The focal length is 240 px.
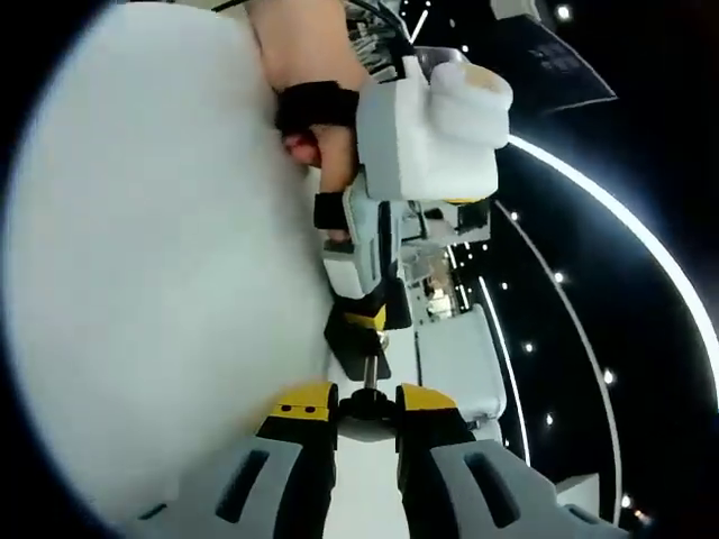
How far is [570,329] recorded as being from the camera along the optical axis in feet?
7.848

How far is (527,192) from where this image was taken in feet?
9.962

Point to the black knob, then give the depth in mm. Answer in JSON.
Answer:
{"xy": [365, 410], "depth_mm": 95}

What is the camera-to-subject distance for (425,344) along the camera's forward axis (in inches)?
33.55

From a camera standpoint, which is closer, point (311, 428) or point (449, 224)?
point (311, 428)

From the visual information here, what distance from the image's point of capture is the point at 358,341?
14.7 cm

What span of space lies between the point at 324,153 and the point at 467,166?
0.238 feet

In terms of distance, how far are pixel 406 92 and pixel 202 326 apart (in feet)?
0.392

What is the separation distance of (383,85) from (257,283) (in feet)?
0.345

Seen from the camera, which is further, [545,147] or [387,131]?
[545,147]

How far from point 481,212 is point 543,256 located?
1964mm

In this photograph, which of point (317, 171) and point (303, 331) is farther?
point (317, 171)

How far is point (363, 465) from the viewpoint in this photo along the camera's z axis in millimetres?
168

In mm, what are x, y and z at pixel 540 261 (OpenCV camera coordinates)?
(2625, -152, 2950)

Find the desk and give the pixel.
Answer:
(157,258)

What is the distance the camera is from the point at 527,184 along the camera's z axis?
2.975 m

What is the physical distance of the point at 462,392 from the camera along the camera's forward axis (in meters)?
0.651

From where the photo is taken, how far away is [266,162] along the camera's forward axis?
0.356 feet

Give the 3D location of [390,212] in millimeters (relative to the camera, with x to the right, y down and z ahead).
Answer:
(15, -41, 162)
